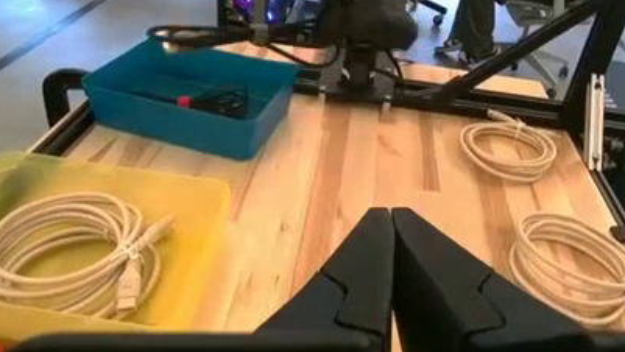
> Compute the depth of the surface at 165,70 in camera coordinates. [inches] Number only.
33.3
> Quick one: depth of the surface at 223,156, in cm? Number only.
68.1
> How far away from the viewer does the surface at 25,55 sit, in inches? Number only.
103.6
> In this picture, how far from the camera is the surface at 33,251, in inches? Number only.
20.0
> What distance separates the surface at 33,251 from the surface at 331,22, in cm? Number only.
36.6
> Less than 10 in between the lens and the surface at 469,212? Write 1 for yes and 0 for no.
0
